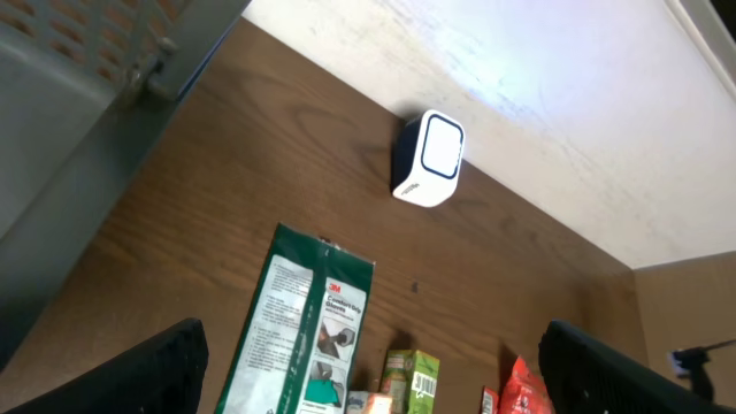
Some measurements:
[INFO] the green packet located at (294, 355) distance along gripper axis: 21.0cm
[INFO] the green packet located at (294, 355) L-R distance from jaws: left by 7.9cm
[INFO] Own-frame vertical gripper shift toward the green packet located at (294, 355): down
